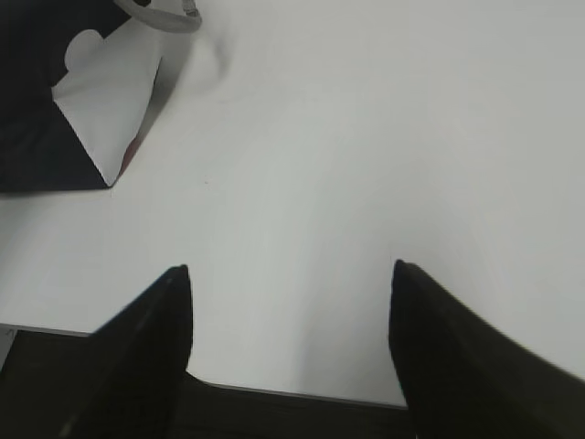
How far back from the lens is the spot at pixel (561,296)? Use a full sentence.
The spot at pixel (561,296) lies at roughly 32.9 centimeters from the camera.
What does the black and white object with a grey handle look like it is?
It looks like a bag, only partly in view.
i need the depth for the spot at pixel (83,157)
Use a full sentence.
From the viewpoint of this photo, the spot at pixel (83,157) is 38.7 centimeters away.
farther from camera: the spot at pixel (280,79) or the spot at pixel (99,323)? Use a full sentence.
Between the spot at pixel (280,79) and the spot at pixel (99,323), the greater distance from the camera belongs to the spot at pixel (280,79).
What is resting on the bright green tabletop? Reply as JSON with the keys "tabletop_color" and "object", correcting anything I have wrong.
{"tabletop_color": "white, not bright green", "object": "a partly visible bag"}
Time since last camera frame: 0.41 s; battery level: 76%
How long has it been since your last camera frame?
It has been 0.41 s since my last camera frame.
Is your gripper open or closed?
My gripper is open.
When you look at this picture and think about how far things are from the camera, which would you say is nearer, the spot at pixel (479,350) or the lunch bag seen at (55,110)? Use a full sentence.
Measured from the camera, the closer of the spot at pixel (479,350) and the lunch bag seen at (55,110) is the spot at pixel (479,350).
